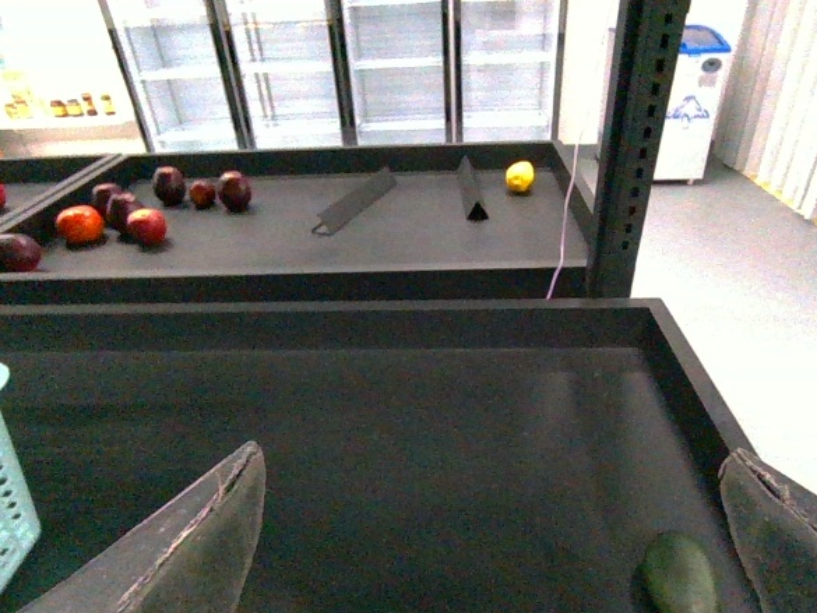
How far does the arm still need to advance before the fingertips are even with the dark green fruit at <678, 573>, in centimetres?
22.9 centimetres
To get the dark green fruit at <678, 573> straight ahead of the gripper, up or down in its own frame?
Down
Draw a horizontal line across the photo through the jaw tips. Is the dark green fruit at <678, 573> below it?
Yes
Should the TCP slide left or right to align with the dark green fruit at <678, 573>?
Right
